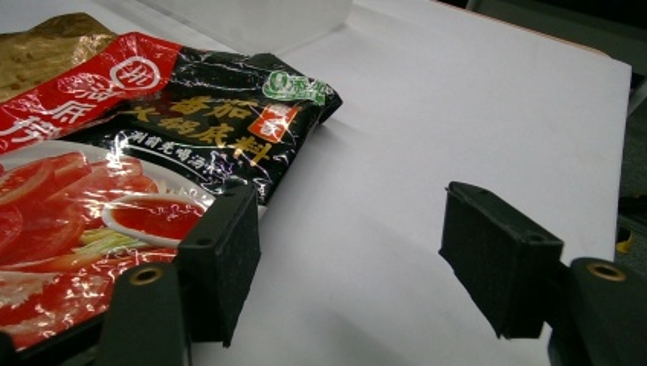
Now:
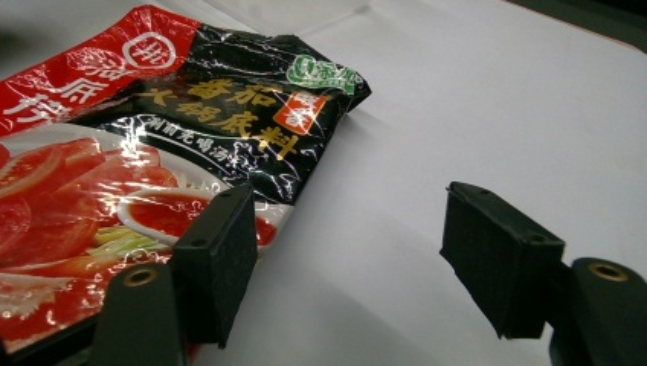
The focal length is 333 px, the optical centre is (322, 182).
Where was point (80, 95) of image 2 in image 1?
[70, 116]
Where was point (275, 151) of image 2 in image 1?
[249, 158]
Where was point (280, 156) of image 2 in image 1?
[253, 162]
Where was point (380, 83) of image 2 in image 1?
[355, 94]
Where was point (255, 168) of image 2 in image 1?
[230, 174]
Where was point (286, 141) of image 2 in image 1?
[259, 148]
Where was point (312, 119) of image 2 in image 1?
[284, 128]
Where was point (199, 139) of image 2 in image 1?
[178, 149]
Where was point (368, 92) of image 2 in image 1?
[339, 102]
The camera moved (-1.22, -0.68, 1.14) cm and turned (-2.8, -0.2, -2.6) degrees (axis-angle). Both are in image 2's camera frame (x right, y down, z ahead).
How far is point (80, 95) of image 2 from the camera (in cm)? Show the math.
Same point in image 1: (70, 116)
Lens distortion: small
With the camera's turn undone = (70, 116) rotated by (2.8, 0.2, 2.6) degrees = (73, 88)
Parallax in x = 73 - 80 = -7 px, too small to triangulate
Depth ≈ 14.9 cm
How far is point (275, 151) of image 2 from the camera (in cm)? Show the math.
Same point in image 1: (249, 158)
Lens distortion: small
With the camera's turn undone = (249, 158) rotated by (2.8, 0.2, 2.6) degrees = (251, 138)
Parallax in x = 251 - 275 = -24 px
Pixels from centre = 251 - 322 = -71 px
Depth = (focal length · move right - pixels from centre · move ahead) / parallax = (333 · (-1.22) - (-71) · 1.14) / (-24) = (-406.26 - (-80.94)) / (-24) = -325.32 / (-24) = 13.6 cm
